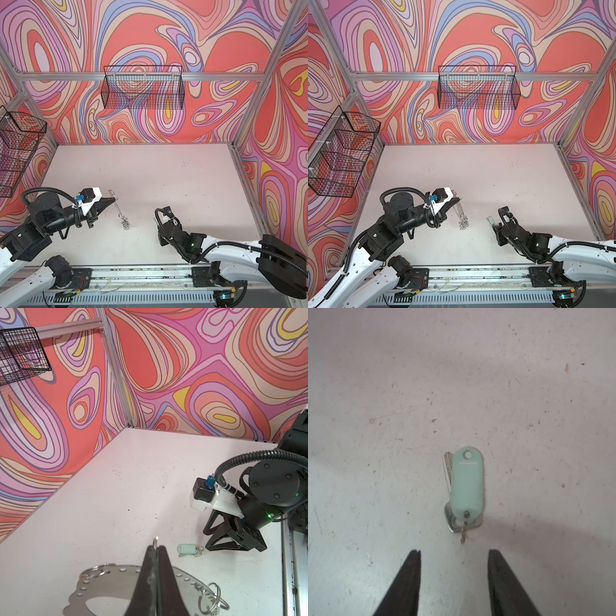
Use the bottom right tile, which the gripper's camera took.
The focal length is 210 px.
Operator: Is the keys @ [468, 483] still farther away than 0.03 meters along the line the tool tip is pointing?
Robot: Yep
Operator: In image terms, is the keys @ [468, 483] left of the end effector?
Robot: Nope
